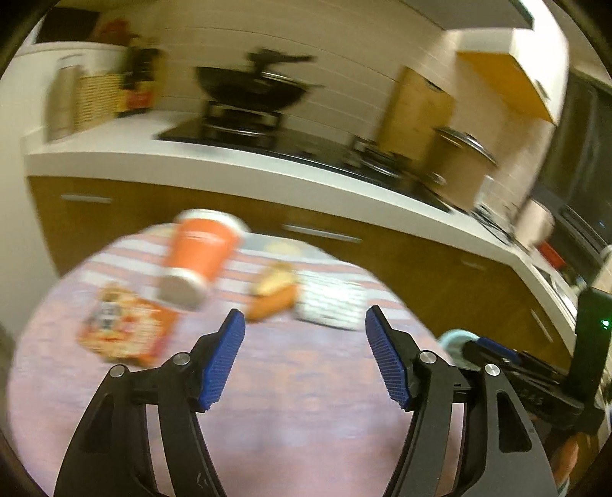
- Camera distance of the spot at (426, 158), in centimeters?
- 67.5 cm.
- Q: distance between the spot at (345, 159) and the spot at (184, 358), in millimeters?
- 511 mm.
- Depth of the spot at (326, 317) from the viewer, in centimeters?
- 27.6 cm.
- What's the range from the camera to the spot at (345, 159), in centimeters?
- 49.5 cm.
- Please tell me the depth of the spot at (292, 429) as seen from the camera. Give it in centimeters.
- 17.2 cm.
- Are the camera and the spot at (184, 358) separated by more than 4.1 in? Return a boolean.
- False
